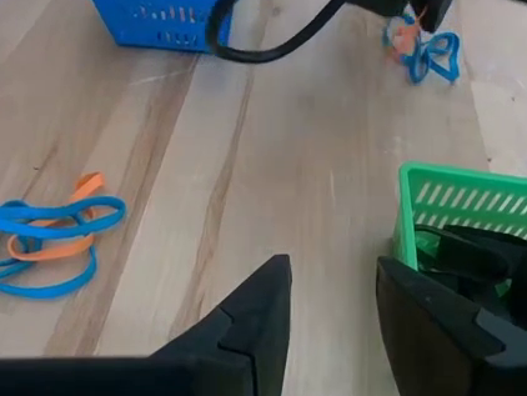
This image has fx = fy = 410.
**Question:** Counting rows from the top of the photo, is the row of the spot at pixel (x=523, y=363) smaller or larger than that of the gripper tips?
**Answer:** larger

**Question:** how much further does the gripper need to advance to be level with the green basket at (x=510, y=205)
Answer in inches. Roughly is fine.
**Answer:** 5

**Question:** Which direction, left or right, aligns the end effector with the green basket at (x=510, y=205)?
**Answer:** right

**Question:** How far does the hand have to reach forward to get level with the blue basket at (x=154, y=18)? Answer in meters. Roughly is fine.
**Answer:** 0.23

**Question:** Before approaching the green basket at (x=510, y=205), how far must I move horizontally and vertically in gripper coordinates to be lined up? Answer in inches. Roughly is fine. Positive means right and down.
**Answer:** (4, 1)

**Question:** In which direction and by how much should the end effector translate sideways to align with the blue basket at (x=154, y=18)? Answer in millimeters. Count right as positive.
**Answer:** -118

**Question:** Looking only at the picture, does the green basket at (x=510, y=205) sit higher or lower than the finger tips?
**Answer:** higher

